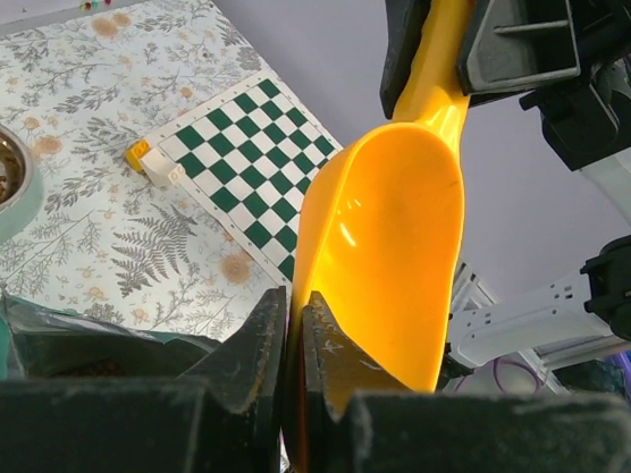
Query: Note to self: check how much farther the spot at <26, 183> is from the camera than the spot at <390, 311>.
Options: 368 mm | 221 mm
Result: 368 mm
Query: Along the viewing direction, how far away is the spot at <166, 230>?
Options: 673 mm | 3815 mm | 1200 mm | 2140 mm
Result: 673 mm
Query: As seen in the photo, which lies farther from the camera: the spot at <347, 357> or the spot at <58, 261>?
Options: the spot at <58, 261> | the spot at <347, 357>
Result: the spot at <58, 261>
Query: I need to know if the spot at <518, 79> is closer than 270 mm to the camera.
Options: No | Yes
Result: Yes
